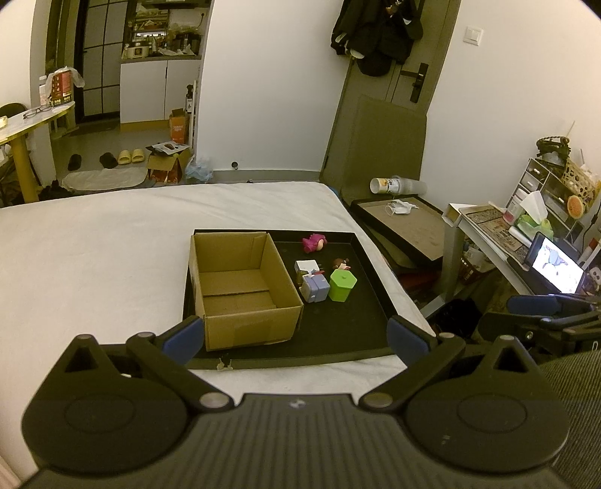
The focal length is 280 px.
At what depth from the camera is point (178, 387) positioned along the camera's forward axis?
0.204 ft

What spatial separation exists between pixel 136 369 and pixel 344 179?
1039mm

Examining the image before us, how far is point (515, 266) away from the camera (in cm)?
40.7

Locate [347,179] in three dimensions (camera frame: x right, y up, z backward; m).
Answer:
(0.196, 0.269, -1.034)

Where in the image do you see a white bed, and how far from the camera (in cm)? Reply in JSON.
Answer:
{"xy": [112, 244], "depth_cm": 57.2}

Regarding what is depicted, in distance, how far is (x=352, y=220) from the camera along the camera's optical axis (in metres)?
0.812

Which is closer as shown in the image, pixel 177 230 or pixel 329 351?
pixel 329 351

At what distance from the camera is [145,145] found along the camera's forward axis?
198.6 centimetres

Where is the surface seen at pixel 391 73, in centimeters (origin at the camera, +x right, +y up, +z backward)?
(50.0, 92.5, -119.3)

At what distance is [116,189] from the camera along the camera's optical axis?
1.468 metres

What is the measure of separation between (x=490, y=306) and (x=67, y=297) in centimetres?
112.3

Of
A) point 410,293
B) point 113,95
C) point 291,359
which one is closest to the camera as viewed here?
point 291,359

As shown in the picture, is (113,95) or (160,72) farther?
(113,95)

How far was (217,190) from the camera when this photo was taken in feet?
2.689

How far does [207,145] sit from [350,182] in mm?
1046

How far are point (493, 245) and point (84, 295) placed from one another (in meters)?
0.827

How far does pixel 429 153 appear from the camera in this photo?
3.516ft

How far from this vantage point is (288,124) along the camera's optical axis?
5.597 feet
